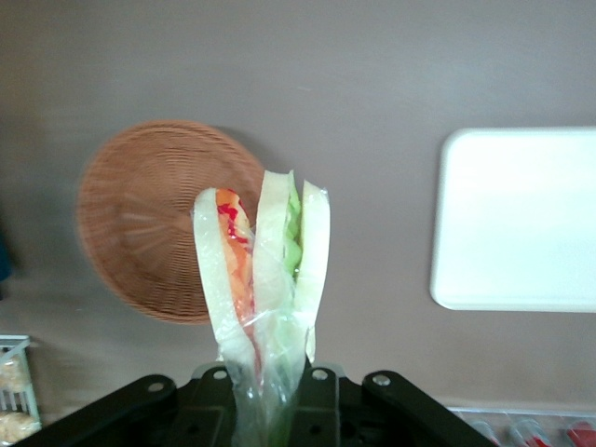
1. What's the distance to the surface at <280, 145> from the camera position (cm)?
Its depth is about 51 cm.
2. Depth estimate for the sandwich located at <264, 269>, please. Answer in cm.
It's about 13 cm away.
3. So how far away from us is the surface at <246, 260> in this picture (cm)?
Approximately 14 cm.
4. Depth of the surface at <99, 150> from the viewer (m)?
That's 0.48 m.
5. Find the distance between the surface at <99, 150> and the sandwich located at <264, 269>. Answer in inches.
Close to 18 in.
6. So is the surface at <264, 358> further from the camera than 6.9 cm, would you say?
yes
